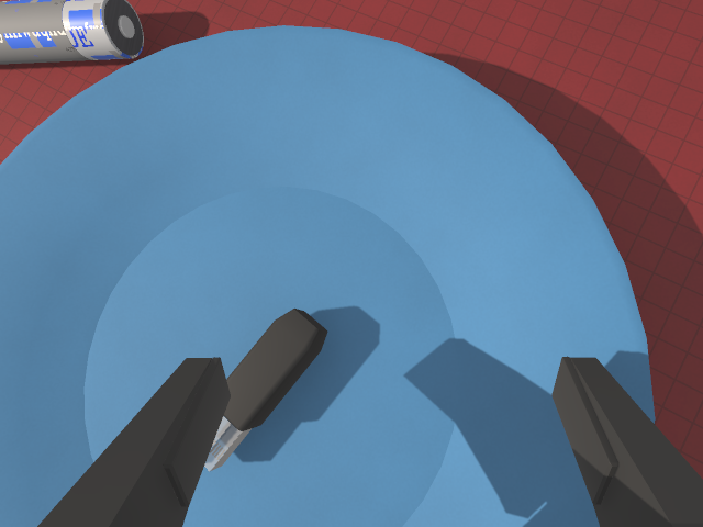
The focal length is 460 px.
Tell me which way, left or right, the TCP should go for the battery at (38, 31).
left

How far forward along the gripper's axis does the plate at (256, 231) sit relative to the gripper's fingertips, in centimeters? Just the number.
5.8

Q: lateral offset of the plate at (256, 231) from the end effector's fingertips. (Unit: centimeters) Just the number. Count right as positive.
-4.5

